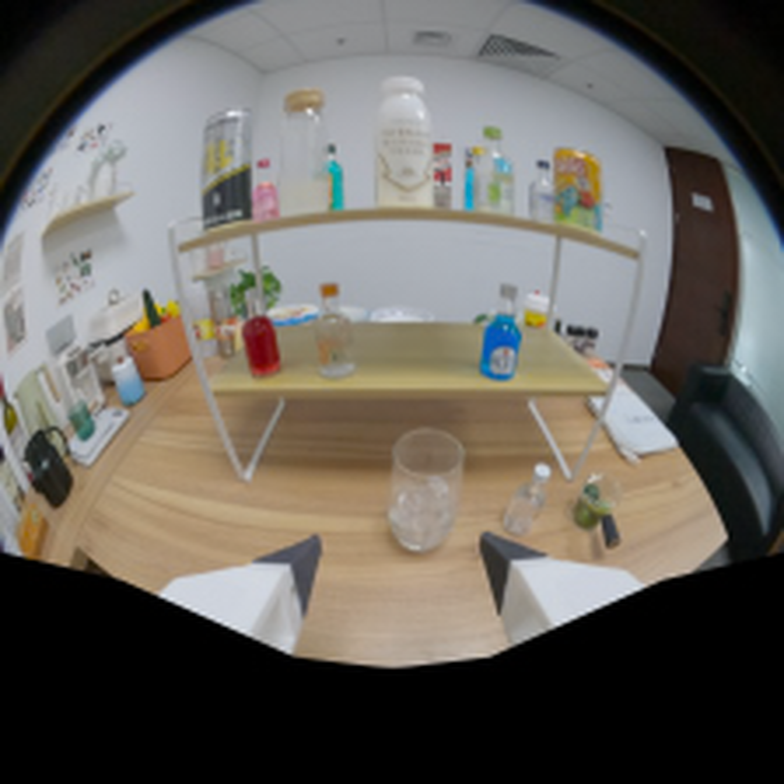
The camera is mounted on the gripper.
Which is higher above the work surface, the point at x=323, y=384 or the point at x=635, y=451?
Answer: the point at x=323, y=384
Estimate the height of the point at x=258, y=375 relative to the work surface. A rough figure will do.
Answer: around 163 mm
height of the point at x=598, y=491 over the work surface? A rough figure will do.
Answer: around 46 mm
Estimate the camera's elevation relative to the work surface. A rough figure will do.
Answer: around 317 mm
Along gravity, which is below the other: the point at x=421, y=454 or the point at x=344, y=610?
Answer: the point at x=344, y=610
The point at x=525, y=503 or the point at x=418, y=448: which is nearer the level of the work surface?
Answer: the point at x=525, y=503
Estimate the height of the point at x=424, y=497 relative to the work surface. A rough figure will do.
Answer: around 109 mm
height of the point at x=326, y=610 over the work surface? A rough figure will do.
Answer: around 0 mm
